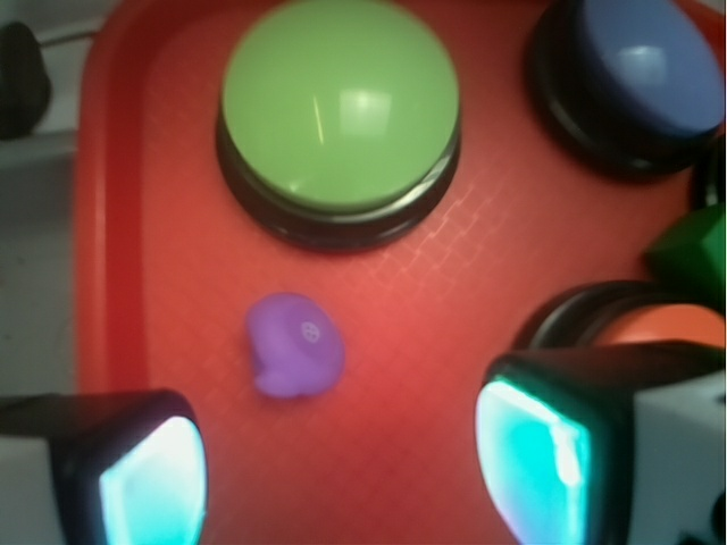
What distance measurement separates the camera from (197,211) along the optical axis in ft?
0.447

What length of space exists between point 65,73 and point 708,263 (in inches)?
10.26

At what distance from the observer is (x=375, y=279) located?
5.35 inches

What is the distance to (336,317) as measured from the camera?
0.134 m

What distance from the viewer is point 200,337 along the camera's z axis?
131 millimetres

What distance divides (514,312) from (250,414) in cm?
10.1

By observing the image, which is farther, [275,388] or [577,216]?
[577,216]

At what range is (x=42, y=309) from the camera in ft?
0.454

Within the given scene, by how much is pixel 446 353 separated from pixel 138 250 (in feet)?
0.383

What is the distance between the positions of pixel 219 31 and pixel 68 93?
7.2cm

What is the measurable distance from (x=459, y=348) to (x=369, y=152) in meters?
0.075

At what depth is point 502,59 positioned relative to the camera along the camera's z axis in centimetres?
14.7

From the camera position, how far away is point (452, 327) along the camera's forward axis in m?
0.135

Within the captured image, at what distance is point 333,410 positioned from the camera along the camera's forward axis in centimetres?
13.0

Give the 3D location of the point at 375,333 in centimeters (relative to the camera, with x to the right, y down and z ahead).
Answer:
(1.1, 2.0, 13.4)

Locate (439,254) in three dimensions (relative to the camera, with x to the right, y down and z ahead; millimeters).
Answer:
(34, -9, 138)

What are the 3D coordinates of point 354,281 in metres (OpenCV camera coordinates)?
(0.004, 0.001, 0.136)

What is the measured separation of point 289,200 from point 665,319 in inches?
4.59

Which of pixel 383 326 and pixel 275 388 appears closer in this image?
pixel 275 388

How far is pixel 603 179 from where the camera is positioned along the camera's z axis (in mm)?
142
